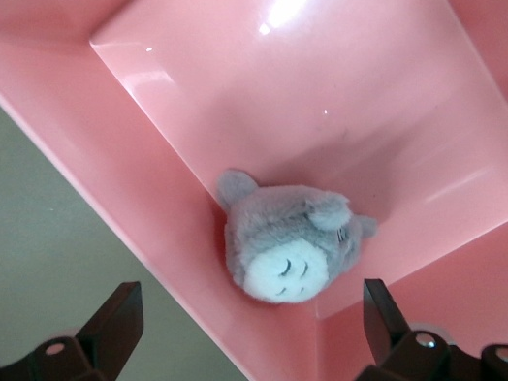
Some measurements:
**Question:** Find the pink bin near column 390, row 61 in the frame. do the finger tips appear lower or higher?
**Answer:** Lower.

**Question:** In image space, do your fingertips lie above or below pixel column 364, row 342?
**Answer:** Above.

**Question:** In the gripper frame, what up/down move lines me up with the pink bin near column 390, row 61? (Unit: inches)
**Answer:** 4.3 inches up.

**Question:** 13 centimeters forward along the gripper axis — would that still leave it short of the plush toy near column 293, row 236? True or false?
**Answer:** False.

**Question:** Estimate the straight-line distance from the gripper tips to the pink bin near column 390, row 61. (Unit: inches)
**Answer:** 7.0 inches.

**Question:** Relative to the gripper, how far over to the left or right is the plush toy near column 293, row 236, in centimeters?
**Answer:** 2.1 centimeters to the right.

